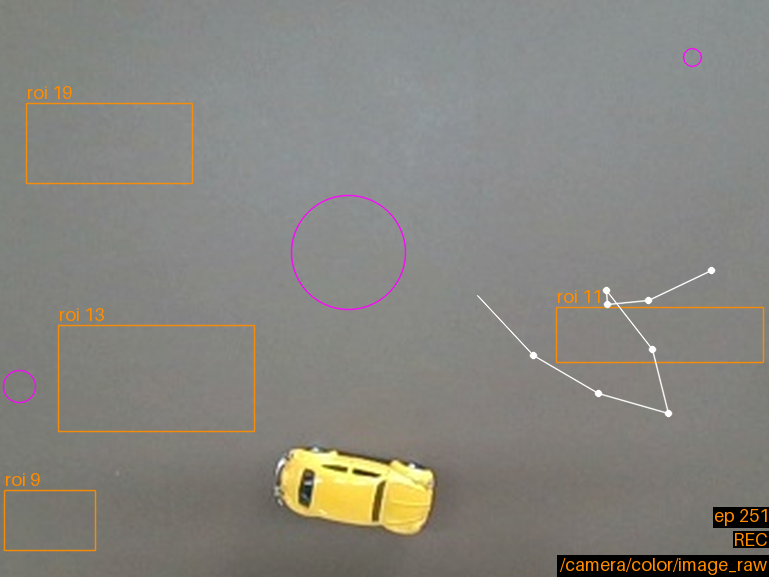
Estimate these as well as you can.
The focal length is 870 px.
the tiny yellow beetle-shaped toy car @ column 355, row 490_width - 46 millimeters
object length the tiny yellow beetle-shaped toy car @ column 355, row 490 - 110 millimeters
